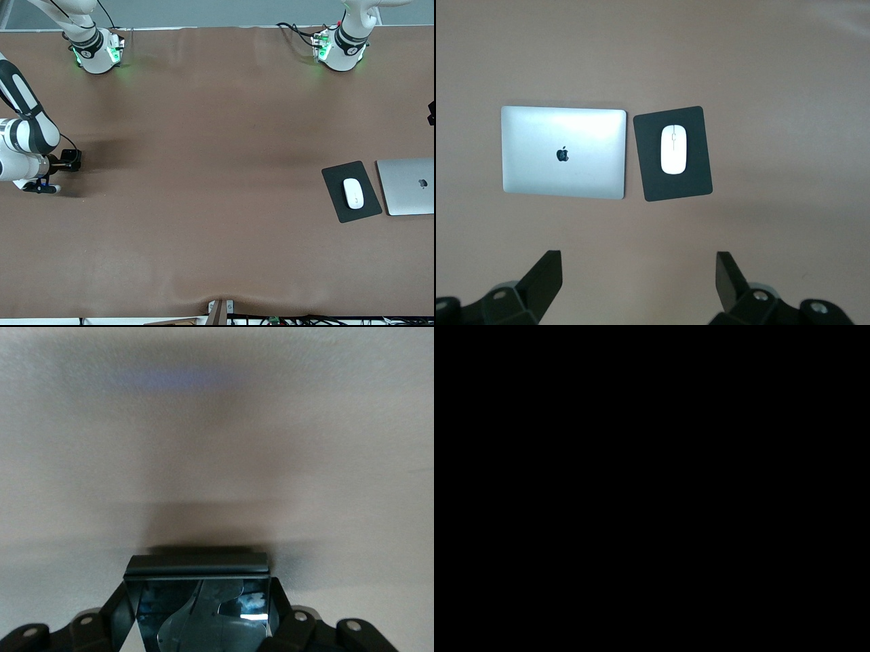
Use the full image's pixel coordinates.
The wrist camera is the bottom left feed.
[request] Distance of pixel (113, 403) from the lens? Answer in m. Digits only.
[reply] 0.110
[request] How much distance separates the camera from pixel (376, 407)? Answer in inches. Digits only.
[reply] 4.2
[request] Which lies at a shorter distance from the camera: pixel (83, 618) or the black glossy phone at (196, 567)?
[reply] pixel (83, 618)
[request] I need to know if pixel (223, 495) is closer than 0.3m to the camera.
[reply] yes
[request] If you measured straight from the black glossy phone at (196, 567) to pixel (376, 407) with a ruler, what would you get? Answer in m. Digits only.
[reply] 0.108
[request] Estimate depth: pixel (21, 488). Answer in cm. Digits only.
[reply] 13.2
